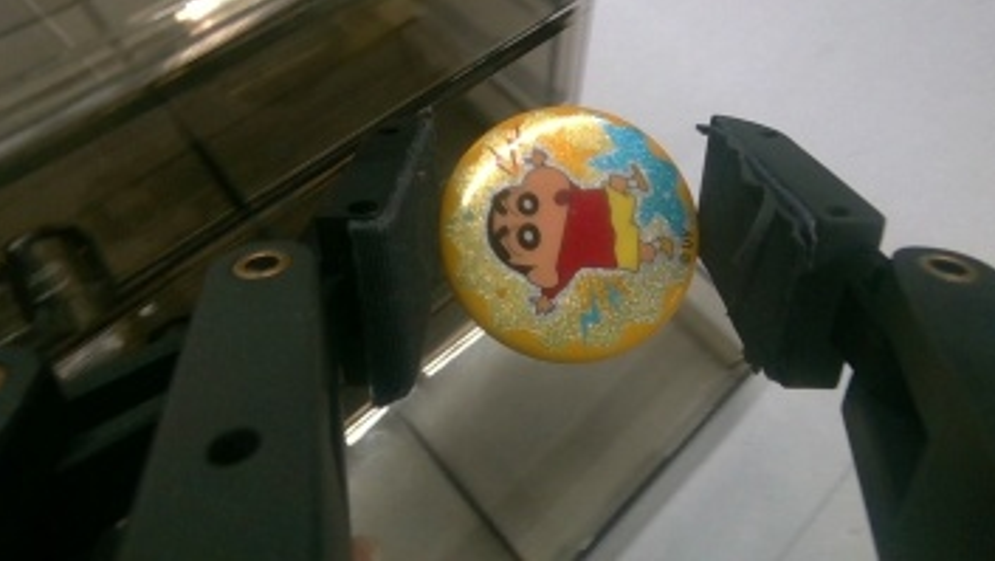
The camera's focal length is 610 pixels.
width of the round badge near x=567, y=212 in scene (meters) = 0.040
